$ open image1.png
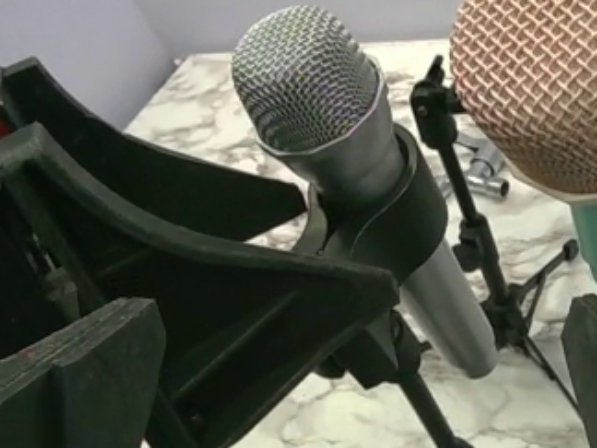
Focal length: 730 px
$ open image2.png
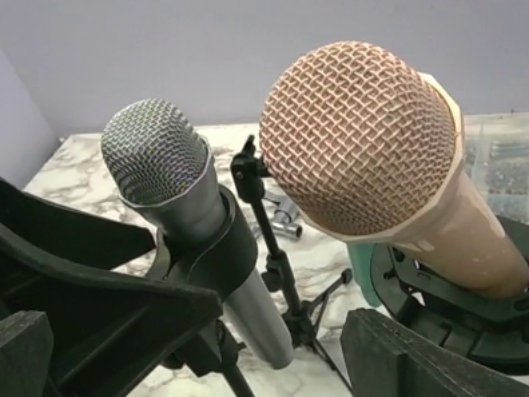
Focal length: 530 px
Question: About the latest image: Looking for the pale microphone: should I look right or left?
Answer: right

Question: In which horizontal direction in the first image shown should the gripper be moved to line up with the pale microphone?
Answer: right

